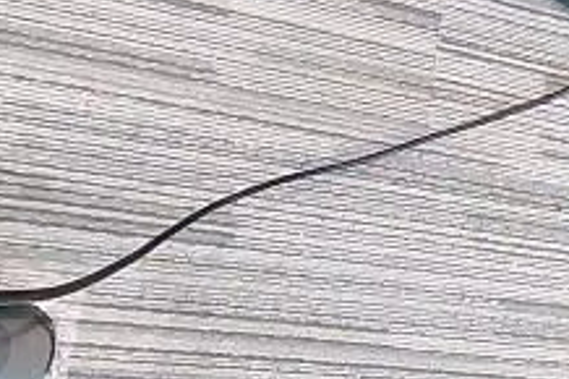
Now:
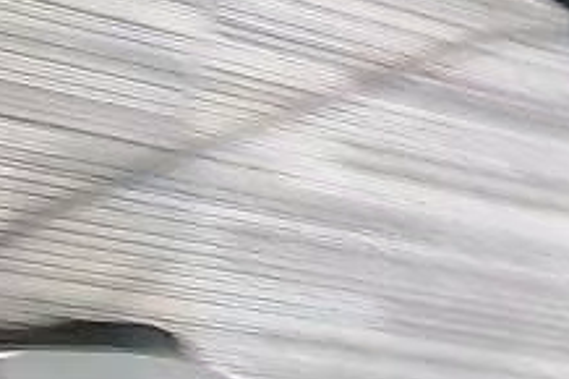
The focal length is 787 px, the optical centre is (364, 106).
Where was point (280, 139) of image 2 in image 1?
[492, 140]
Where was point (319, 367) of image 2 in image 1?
[539, 329]
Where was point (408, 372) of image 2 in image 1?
out of view
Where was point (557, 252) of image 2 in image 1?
out of view
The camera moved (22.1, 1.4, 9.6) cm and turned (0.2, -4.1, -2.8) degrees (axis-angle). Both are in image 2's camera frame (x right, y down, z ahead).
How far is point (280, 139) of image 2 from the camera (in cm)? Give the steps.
Same point in image 1: (492, 140)
Lens distortion: small
Corrected for the turn = (492, 140) rotated by (-0.2, 4.1, 2.8) degrees = (549, 151)
Disparity in x = 549 - 280 = 269 px
Pixels from centre = 549 - 364 = 185 px
Depth = (focal length · move right - pixels from centre · move ahead) / disparity = (787 · 22.1 - 185 · 9.6) / 269 = (17392.7 - 1776) / 269 = 15616.7 / 269 = 58.1 cm
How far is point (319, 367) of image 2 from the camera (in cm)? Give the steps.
Same point in image 1: (539, 329)
Lens distortion: small
Corrected for the turn = (539, 329) rotated by (-0.2, 4.1, 2.8) degrees = (588, 346)
Disparity in x = 588 - 319 = 269 px
Pixels from centre = 588 - 364 = 224 px
Depth = (focal length · move right - pixels from centre · move ahead) / disparity = (787 · 22.1 - 224 · 9.6) / 269 = (17392.7 - 2150.4) / 269 = 15242.3 / 269 = 56.7 cm
